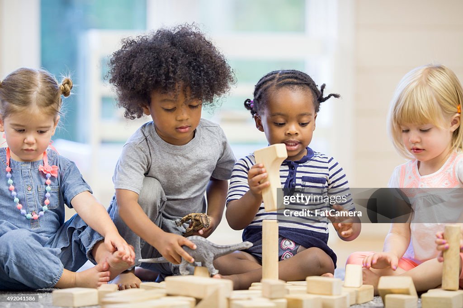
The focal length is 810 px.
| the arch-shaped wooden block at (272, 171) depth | 1.80 metres |
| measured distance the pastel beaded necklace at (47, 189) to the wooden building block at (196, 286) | 0.61 metres |
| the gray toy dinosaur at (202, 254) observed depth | 1.79 metres |
